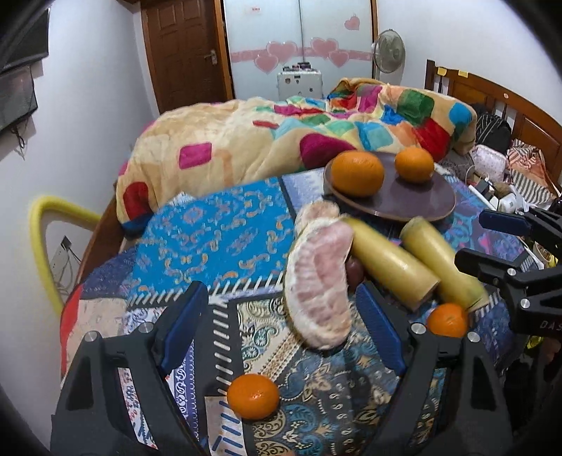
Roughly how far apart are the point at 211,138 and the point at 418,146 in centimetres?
61.1

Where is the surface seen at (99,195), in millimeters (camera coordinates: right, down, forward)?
(-1255, -210, 1078)

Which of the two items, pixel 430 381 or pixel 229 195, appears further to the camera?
pixel 229 195

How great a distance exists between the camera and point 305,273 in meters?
0.161

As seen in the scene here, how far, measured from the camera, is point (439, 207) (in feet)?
0.743

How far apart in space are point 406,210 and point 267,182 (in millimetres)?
204

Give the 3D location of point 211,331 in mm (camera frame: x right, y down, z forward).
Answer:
(-58, 88, 158)

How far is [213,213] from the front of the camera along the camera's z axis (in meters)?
0.277

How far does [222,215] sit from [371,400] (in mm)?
258

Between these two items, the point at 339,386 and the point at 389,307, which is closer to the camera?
the point at 389,307

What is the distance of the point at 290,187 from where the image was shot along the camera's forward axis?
0.309 meters

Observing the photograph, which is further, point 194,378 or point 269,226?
point 269,226

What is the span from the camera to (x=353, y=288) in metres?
0.172

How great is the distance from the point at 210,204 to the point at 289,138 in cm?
28.0

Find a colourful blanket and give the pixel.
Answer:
[266,137]

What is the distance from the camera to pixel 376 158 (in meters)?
0.236

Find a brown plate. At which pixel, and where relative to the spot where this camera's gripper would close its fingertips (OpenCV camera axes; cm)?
(415, 200), offset (18.1, -7.0, 12.2)

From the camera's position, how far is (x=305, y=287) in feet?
0.509

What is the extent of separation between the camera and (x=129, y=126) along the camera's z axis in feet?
4.992

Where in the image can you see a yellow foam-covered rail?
(37, 240)
